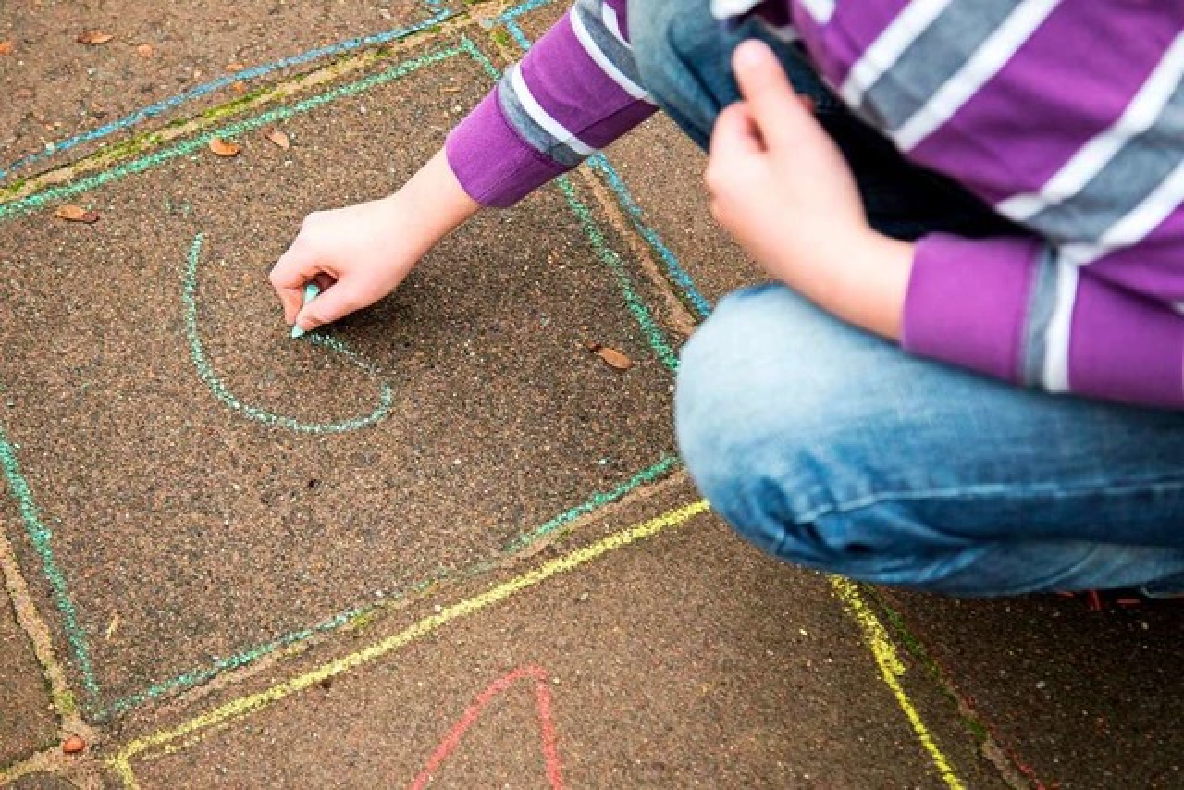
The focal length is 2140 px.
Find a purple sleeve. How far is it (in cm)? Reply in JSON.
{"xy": [1020, 337], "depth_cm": 95.6}
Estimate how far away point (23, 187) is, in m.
1.420
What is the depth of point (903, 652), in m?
1.227
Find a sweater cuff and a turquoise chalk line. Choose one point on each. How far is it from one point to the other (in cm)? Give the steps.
Sweater cuff: pixel (970, 302), depth ~ 96.4 cm
Turquoise chalk line: pixel (394, 594), depth ~ 124.0 cm
Offset across the image ~ 32.6 cm
Depth offset = 124.0 - 96.4 = 27.6 cm
Distance = sqrt(offset across the image**2 + depth offset**2) = sqrt(32.6**2 + 27.6**2) = 42.7 cm
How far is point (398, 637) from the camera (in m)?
1.223
